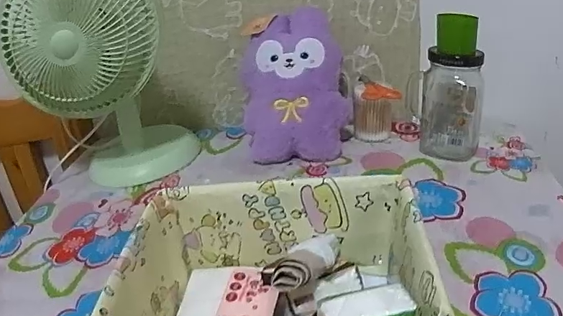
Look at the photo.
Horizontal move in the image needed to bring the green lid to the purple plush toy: left.
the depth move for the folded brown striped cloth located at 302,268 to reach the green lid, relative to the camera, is farther
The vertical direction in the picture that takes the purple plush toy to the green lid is up.
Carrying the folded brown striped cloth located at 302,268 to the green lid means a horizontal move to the right in the frame.
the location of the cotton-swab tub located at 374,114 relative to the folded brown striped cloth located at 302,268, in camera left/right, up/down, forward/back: 0.070 m to the right, 0.174 m up and 0.340 m forward
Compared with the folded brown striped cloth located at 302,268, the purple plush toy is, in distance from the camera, farther.
